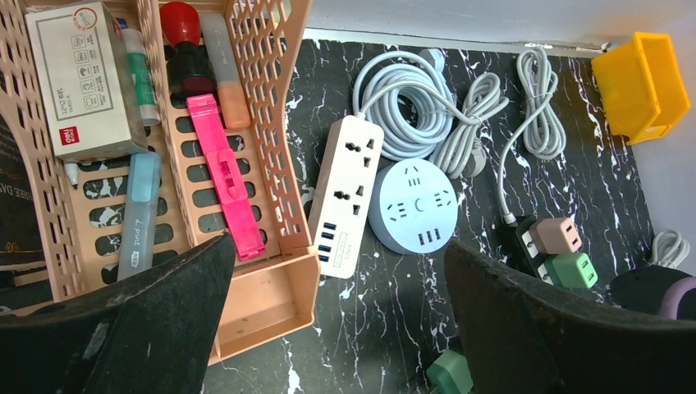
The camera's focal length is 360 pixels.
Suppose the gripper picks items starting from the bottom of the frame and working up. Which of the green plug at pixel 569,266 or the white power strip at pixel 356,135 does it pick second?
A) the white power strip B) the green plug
A

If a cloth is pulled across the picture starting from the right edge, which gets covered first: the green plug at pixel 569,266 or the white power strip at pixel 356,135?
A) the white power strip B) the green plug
B

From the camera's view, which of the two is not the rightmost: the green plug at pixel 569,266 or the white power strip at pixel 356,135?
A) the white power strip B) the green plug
A

